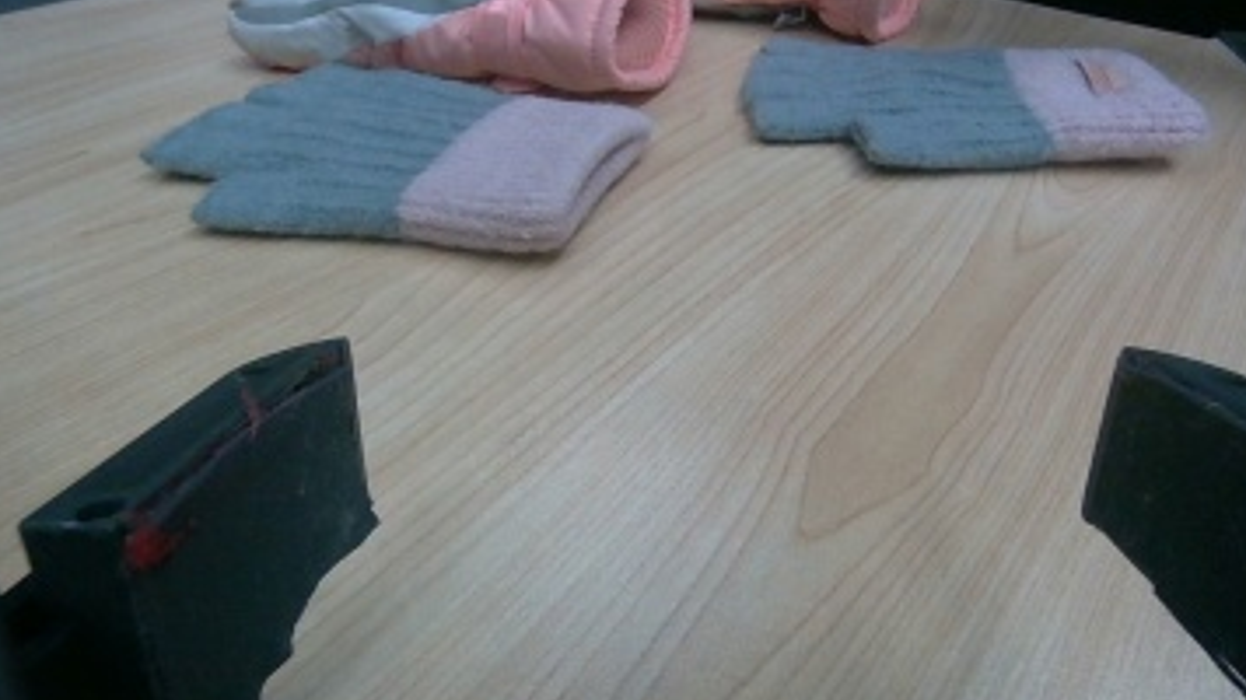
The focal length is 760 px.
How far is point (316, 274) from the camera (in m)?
0.212
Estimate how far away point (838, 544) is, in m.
0.146
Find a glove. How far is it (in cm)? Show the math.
Position in the image: (351, 152)
Edge pixels: (163, 139), (620, 174)
Apparent size = √((620 - 163)² + (174 - 139)²) = 458 px
Actual size ≈ 15.5 cm
Depth = focal length × actual size / apparent size = 760 × 15.5 / 458 = 25.7 cm
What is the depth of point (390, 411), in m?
0.172
